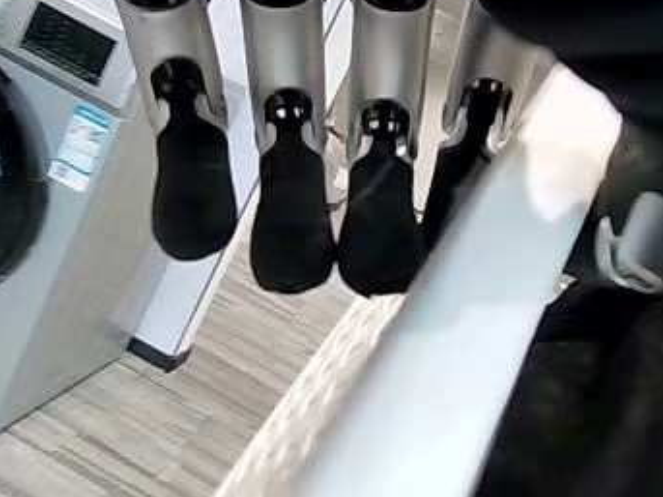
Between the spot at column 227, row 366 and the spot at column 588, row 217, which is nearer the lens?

The spot at column 588, row 217

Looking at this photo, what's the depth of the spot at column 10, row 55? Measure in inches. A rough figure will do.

35 inches

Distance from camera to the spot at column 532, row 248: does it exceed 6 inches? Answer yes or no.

No

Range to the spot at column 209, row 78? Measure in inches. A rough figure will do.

5 inches

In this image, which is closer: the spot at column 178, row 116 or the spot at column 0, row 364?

The spot at column 178, row 116

